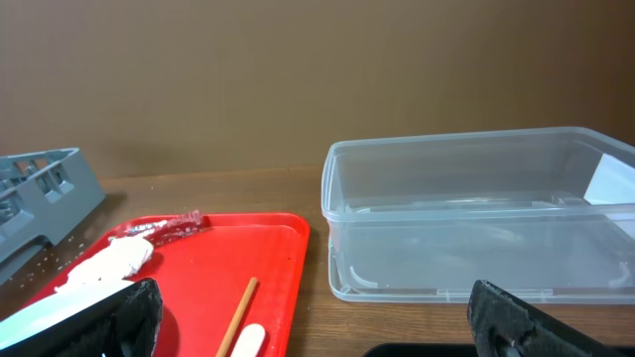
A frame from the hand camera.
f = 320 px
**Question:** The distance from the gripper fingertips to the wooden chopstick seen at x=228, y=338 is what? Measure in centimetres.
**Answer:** The fingertips are 23.7 centimetres from the wooden chopstick seen at x=228, y=338.

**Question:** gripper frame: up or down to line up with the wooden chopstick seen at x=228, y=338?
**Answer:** In the gripper frame, the vertical direction toward the wooden chopstick seen at x=228, y=338 is down.

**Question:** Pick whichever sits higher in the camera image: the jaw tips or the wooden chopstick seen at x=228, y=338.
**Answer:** In the camera image, the jaw tips appear higher than the wooden chopstick seen at x=228, y=338.

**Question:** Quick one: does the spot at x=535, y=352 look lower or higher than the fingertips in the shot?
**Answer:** The spot at x=535, y=352 is lower in the shot.

